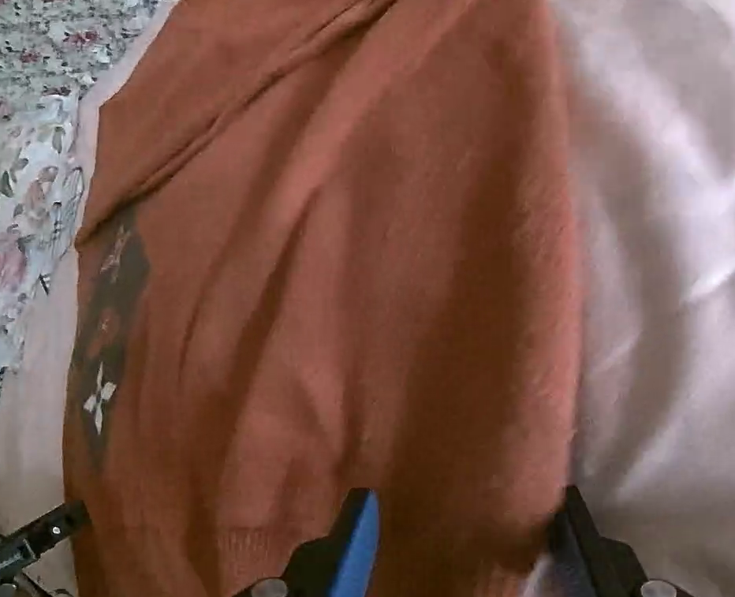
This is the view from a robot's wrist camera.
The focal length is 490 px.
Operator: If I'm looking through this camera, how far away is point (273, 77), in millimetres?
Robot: 280 millimetres
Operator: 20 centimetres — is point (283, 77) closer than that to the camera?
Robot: no
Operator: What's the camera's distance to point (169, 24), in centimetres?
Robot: 43.6 centimetres
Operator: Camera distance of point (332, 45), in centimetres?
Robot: 25.6 centimetres
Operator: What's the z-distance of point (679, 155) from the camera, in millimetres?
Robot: 107 millimetres
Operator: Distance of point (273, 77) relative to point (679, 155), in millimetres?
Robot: 244 millimetres
